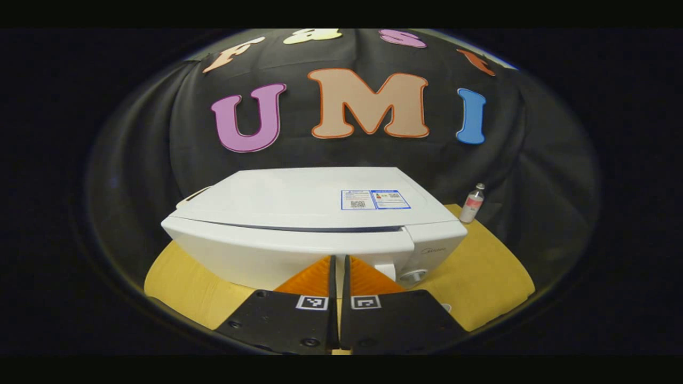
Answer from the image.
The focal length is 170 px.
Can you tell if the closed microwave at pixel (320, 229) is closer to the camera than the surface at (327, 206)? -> Yes
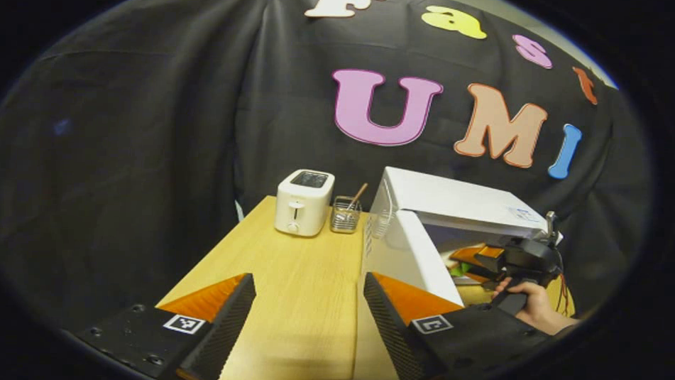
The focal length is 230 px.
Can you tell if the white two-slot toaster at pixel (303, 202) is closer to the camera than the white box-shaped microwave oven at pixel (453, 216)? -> No
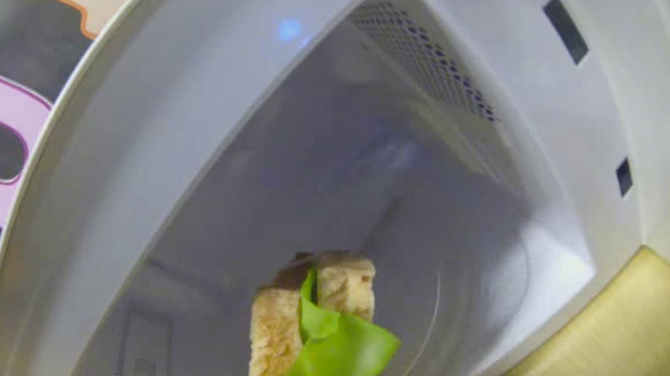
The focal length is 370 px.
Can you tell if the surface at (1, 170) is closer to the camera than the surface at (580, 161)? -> No
